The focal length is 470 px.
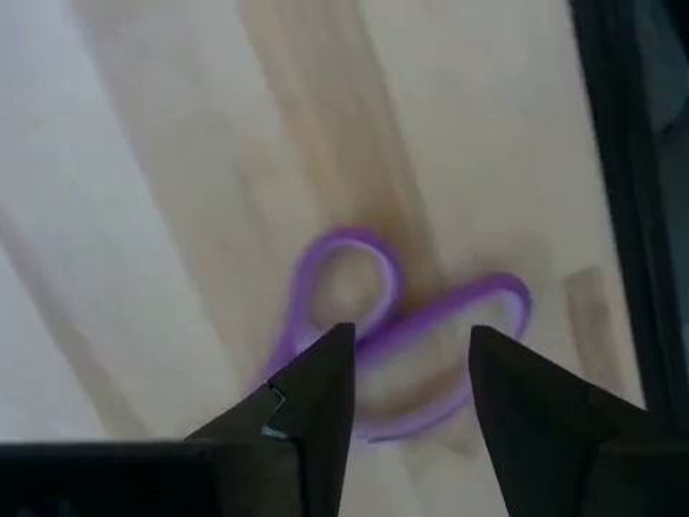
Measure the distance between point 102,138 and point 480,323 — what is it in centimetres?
14.9

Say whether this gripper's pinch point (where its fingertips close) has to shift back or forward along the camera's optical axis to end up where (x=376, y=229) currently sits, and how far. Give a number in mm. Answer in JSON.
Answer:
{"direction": "forward", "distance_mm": 60}

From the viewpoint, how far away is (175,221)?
0.524ft

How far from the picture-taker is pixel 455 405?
0.192 m

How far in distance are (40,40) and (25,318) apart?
0.088 metres

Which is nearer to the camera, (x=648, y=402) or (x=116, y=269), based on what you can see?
(x=116, y=269)

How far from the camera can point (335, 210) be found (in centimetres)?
16.5

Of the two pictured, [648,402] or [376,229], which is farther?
[648,402]

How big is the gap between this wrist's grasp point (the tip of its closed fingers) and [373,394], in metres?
0.084

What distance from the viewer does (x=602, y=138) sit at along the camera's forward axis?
0.173m

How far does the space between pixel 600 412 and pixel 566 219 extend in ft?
0.431

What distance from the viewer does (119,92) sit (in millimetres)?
148

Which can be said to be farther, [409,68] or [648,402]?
[648,402]

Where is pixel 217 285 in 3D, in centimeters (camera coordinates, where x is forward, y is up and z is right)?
(16.7, -0.9, -4.5)

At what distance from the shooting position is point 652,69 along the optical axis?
0.566 ft

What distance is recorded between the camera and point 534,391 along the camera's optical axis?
7.1cm

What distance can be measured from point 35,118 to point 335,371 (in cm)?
13.0

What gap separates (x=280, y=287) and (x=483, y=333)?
0.292ft

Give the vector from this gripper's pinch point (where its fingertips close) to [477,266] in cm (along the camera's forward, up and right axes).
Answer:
(6.9, 1.7, 3.5)

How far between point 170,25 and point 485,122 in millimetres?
109

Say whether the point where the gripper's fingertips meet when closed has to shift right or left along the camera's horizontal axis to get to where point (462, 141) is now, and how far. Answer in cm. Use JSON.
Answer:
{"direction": "right", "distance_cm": 2.6}

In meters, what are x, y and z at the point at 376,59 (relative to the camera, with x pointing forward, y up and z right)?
(0.155, 0.066, 0.011)

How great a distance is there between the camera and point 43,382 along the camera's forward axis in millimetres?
167

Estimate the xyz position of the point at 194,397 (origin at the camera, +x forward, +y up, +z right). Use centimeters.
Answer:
(17.5, -5.2, -5.6)

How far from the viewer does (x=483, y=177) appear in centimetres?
17.0
